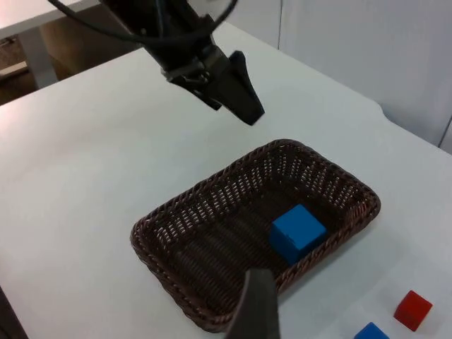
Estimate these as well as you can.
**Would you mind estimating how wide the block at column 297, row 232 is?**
About 6.8 centimeters, judging by the image.

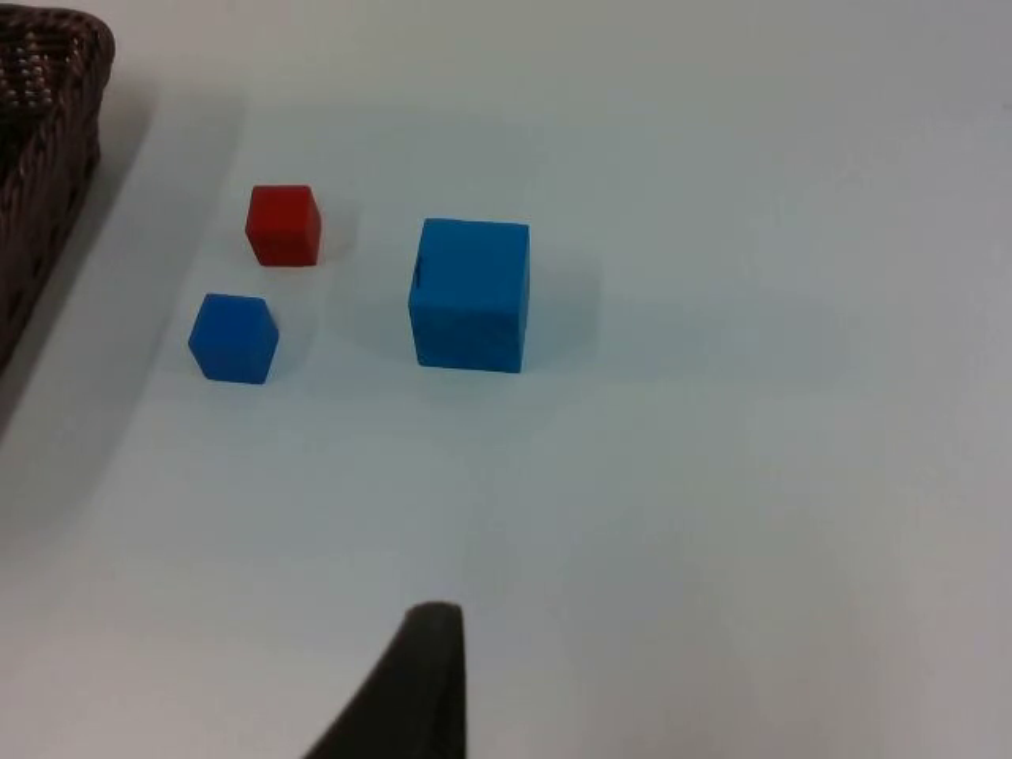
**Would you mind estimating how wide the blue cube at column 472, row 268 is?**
About 5.0 centimeters, judging by the image.

